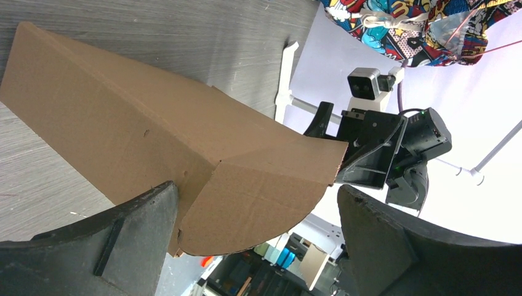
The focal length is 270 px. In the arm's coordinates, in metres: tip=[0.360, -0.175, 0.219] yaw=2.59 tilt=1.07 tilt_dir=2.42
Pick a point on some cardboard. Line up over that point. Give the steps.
Cardboard: at (142, 126)
Going straight down, the gripper lands at: (25, 63)
Offset right in the image ≈ -0.007 m (as if seen from straight overhead; perspective puts the point's pixel right of the landing spot)
Offset up in the image ≈ 0.013 m (as if seen from straight overhead; perspective puts the point's pixel below the landing spot)
Image right, in the arm's axes = (cos(yaw), sin(yaw)) = (cos(2.59), sin(2.59)) = (-0.852, 0.524)
Image up, in the arm's axes = (-sin(yaw), cos(yaw)) = (-0.524, -0.852)
Move = offset right * image right + offset up * image up = -0.007 * (-0.852, 0.524) + 0.013 * (-0.524, -0.852) = (-0.001, -0.015) m
New position = tip + move = (0.360, -0.175) + (-0.001, -0.015) = (0.359, -0.190) m
Distance to move = sqrt((-0.001)^2 + (-0.015)^2) = 0.015 m
Lined up to begin with (within 0.02 m)? 0.015 < 0.02, so yes
